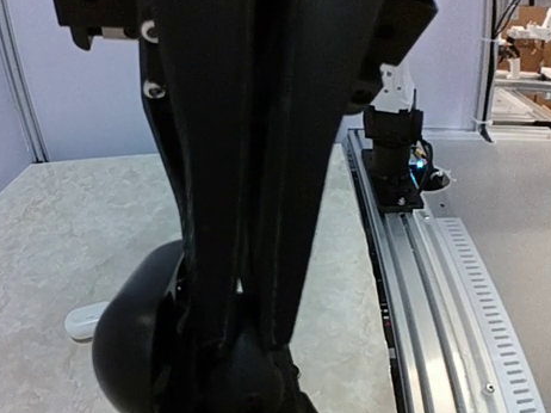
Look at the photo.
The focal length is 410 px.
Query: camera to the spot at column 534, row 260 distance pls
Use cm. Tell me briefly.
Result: Roughly 45.4cm from the viewpoint.
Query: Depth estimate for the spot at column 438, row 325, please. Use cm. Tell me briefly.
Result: It's about 39.1cm away.
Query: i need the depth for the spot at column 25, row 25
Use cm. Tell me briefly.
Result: Roughly 72.1cm.
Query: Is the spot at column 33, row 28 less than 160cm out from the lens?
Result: Yes.
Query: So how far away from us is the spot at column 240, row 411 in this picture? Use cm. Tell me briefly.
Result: 5.9cm or so.
